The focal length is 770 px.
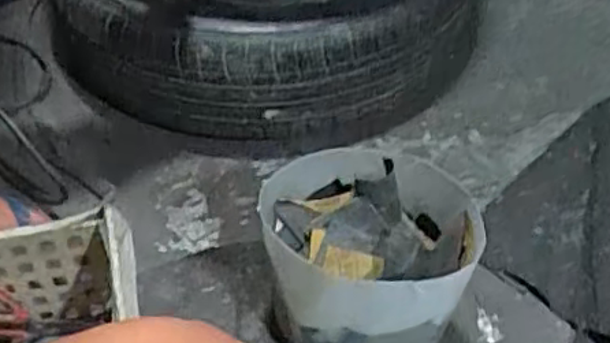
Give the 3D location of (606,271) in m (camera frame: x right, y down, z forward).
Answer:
(0.277, 0.093, 0.745)

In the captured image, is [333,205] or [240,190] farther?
[240,190]

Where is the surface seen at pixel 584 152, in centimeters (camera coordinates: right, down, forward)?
(29.4, -2.0, 85.2)

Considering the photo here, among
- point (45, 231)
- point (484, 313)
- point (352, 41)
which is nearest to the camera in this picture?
point (45, 231)

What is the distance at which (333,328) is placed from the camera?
0.613 m

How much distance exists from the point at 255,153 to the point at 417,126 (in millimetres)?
187

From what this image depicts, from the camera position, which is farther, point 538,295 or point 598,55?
point 598,55

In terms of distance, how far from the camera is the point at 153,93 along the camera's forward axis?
0.863 m

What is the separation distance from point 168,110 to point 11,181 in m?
0.208

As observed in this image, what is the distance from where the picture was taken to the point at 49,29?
3.274 ft

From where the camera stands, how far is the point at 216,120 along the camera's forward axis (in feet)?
2.825

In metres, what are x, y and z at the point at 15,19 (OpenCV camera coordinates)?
(-0.412, -0.217, 1.060)

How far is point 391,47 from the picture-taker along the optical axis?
31.99 inches

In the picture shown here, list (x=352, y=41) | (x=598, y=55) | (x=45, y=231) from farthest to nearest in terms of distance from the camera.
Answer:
(x=598, y=55) → (x=352, y=41) → (x=45, y=231)

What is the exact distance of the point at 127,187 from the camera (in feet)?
2.898

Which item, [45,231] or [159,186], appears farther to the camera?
[159,186]

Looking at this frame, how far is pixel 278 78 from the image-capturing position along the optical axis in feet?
2.611

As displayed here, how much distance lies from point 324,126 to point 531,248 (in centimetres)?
24.8

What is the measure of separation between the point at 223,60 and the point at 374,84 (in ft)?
0.534

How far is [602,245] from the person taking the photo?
2.509 feet

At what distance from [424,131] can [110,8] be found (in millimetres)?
380

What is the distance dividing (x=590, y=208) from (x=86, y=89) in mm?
620

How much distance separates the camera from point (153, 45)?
2.754 feet
